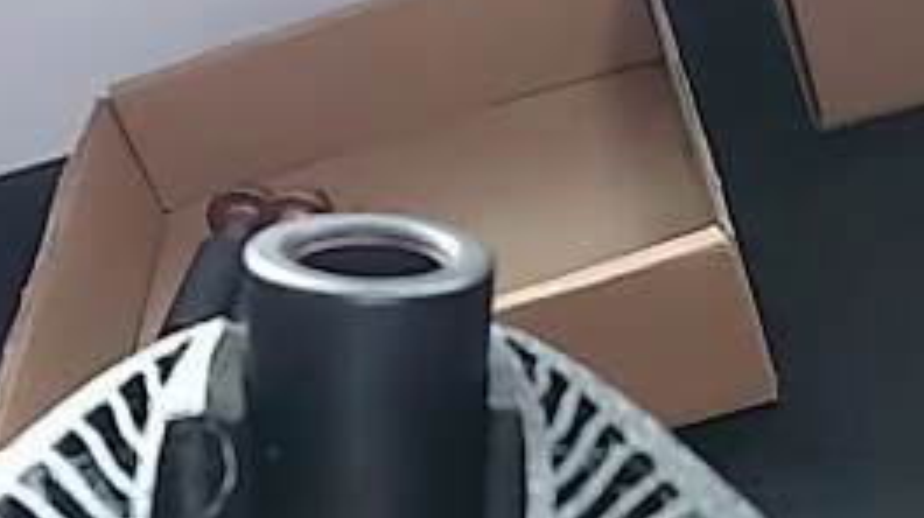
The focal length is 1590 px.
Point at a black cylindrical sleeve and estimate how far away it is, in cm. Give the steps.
Pixel: (351, 498)
Edges: (242, 469), (483, 475)
Apparent size = sqrt((483 - 242)^2 + (475 - 469)^2) = 241 px
Real size: about 1.9 cm
Depth = focal length * real size / apparent size = 1590 * 1.9 / 241 = 12.5 cm
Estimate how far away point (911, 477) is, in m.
0.290
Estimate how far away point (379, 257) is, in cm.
13.0
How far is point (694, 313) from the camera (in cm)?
29.9
